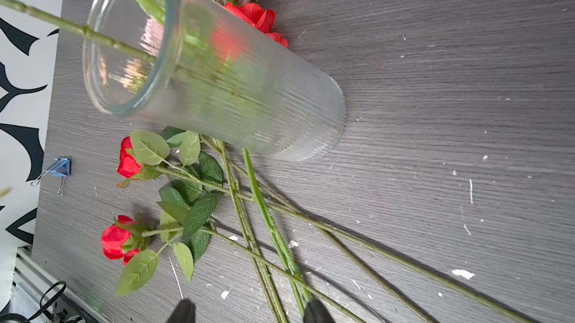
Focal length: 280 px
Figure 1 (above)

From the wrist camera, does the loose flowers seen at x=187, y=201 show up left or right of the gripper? Left.
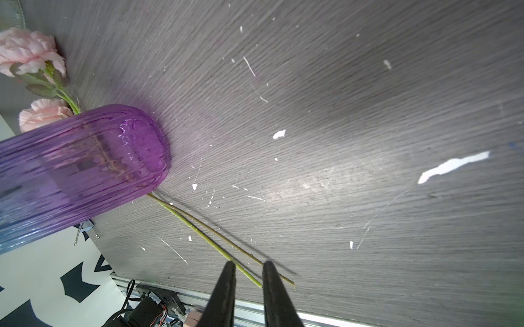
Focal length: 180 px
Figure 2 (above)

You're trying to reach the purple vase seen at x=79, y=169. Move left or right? Left.
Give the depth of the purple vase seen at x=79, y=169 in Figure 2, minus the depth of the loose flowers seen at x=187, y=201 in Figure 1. -17.8cm.
